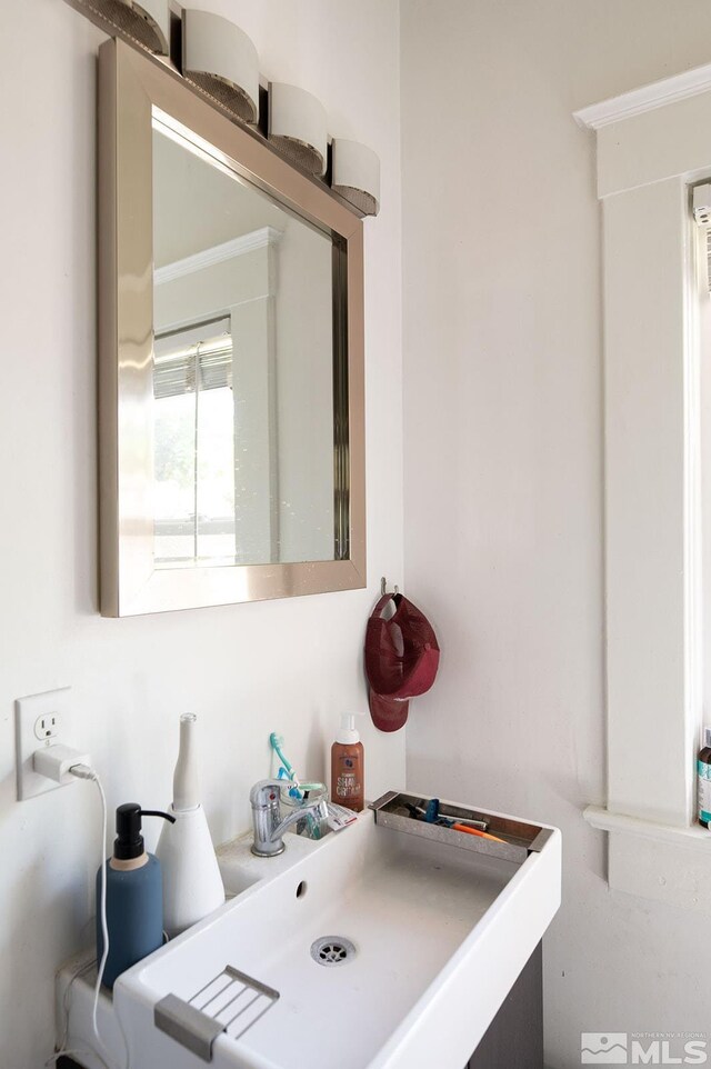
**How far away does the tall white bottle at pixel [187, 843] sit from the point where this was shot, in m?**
0.861

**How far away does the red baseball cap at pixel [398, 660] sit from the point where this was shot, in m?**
1.343

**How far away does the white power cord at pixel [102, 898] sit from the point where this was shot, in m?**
0.782

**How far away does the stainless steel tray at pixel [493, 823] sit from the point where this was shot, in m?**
1.144

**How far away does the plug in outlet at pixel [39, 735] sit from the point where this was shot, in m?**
0.807

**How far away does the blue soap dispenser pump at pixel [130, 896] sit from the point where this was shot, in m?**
0.786

